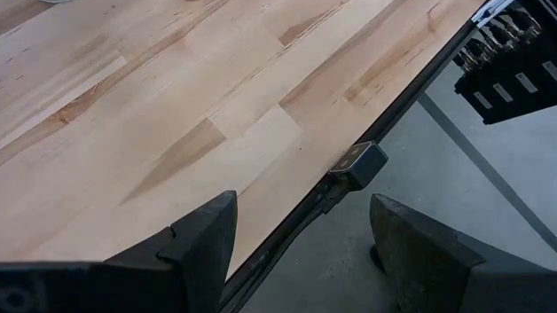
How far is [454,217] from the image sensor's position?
1.395 m

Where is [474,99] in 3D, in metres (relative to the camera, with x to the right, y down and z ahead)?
(0.425, -0.124, 0.614)

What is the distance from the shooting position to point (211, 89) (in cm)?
31.0

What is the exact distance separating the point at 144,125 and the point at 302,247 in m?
1.021

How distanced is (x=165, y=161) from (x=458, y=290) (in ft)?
0.890

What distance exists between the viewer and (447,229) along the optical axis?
0.077 metres

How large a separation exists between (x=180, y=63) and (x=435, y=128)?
1.479m

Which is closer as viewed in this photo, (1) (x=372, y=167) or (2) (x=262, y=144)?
(1) (x=372, y=167)

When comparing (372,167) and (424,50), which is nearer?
(372,167)

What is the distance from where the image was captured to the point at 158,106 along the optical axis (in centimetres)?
29.3

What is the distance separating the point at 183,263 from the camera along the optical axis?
6.1 cm

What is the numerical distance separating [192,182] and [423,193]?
135.5 centimetres

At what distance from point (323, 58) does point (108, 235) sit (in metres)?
0.297

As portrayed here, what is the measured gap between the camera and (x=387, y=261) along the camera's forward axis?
93 millimetres

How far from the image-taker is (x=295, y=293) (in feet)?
3.773

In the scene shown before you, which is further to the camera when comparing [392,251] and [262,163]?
[262,163]

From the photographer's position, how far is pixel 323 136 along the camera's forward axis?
0.331 m

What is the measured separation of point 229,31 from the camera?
326mm

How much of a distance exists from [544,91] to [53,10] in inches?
28.74

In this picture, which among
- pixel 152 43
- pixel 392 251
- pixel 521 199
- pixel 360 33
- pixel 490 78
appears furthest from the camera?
pixel 521 199

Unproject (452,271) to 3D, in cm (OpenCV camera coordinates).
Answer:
(3.9, 2.6, 6.3)

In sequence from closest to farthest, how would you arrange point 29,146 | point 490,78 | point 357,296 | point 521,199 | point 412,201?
point 29,146 < point 490,78 < point 357,296 < point 412,201 < point 521,199

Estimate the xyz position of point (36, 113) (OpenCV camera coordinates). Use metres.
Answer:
(-0.224, -0.040, 0.266)
